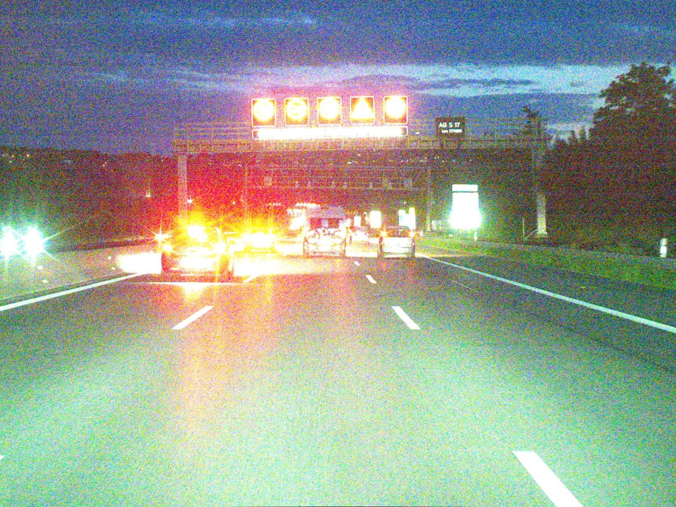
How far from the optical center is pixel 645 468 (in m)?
9.23

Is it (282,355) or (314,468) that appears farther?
(282,355)

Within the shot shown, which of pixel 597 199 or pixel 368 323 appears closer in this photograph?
pixel 368 323

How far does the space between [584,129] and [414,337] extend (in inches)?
2435

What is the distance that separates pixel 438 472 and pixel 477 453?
0.92 meters

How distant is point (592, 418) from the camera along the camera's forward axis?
38.1 ft

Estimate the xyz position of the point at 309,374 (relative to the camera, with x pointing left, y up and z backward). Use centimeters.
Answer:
(28, -121, -1458)

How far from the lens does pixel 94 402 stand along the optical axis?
12.3 meters

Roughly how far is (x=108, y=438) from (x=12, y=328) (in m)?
10.6

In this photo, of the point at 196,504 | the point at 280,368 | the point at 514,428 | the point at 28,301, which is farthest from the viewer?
the point at 28,301

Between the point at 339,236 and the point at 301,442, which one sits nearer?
the point at 301,442

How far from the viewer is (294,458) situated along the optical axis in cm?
946

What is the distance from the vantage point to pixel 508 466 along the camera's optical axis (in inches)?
364

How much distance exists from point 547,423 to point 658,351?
7.01m

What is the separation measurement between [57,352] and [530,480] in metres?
9.35

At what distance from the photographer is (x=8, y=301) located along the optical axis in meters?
27.2

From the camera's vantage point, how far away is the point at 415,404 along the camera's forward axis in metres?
12.2

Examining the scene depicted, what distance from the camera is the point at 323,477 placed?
28.9ft

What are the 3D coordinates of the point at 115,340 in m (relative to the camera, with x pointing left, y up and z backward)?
(2.82, -1.10, -18.35)

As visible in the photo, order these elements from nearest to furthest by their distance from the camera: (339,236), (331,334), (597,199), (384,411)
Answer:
1. (384,411)
2. (331,334)
3. (339,236)
4. (597,199)

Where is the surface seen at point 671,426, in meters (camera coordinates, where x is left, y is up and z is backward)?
(-2.55, -1.32, -11.09)

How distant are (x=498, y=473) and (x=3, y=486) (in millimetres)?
2999

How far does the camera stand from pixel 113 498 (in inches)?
317
